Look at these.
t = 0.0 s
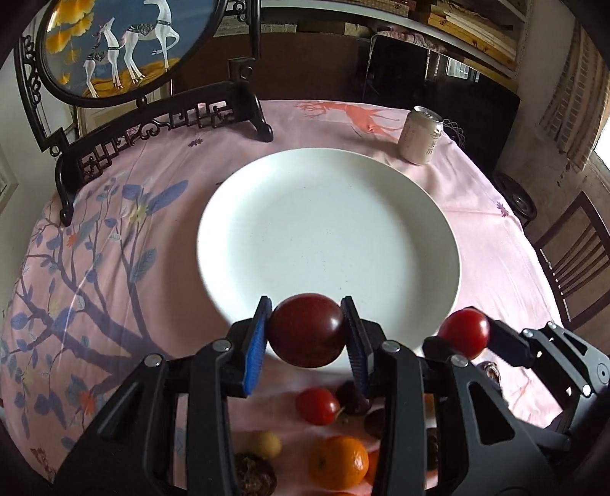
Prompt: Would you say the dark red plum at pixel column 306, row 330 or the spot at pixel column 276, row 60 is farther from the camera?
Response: The spot at pixel column 276, row 60.

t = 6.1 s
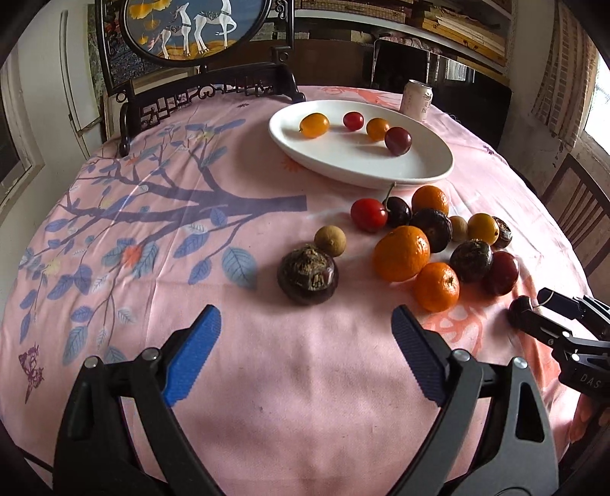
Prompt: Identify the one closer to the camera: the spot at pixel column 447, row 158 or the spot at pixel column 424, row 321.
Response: The spot at pixel column 424, row 321.

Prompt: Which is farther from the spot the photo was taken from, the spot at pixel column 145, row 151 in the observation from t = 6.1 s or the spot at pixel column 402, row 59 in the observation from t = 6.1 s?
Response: The spot at pixel column 402, row 59 in the observation from t = 6.1 s.

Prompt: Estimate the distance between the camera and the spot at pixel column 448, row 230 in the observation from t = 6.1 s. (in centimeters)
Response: 17.5 cm.

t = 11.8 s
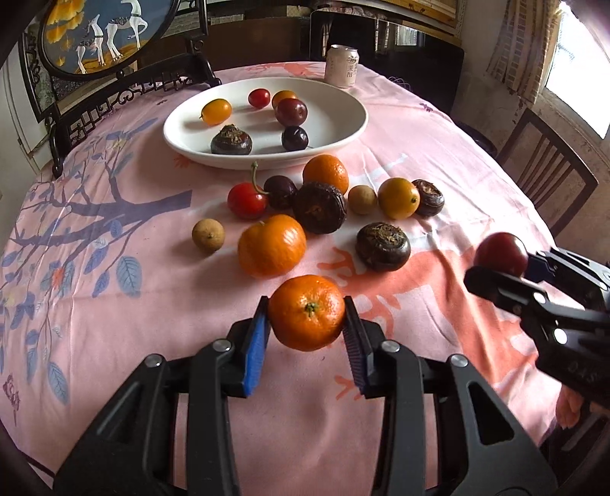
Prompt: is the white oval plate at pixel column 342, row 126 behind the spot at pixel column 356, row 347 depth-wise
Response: Yes.

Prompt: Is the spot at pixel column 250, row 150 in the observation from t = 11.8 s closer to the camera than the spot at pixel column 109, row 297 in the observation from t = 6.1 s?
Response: No.

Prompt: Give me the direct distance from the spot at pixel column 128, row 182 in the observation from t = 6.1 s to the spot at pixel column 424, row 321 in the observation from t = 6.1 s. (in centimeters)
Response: 38.4 cm.

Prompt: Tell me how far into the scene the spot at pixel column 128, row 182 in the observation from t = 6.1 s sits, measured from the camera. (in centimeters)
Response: 25.6 cm.

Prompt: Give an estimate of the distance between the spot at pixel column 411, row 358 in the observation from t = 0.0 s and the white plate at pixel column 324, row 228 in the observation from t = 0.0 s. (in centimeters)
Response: 18.4 cm.

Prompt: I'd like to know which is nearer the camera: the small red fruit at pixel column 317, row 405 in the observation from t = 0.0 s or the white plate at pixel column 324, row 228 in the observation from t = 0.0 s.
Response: The small red fruit.

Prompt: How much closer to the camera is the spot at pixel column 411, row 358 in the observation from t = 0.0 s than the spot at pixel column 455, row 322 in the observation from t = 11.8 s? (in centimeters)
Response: 7.5 cm.

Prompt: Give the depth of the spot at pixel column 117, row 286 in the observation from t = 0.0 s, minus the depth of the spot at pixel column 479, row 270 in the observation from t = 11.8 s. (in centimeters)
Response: 8.1 cm.

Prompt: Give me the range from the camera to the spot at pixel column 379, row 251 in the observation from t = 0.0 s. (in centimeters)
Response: 23.3 cm.

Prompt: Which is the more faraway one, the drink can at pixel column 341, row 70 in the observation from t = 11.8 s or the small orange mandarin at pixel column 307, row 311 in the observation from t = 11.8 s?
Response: The drink can.

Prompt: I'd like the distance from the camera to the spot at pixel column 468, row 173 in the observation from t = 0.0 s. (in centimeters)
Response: 34.8 cm.

